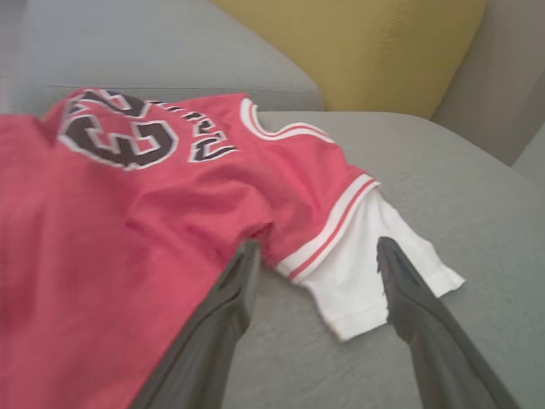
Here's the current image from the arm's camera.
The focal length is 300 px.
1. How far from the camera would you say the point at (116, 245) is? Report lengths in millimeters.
It's 171 millimeters away.
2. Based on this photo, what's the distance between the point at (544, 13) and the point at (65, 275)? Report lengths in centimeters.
Somewhere around 90.7 centimeters.
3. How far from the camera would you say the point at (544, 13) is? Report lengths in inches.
Somewhere near 22.1 inches.
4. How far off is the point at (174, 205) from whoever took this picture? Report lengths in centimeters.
Maybe 19.7 centimeters.
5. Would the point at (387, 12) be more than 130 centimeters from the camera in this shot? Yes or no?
no
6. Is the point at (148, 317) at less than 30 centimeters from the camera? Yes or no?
yes
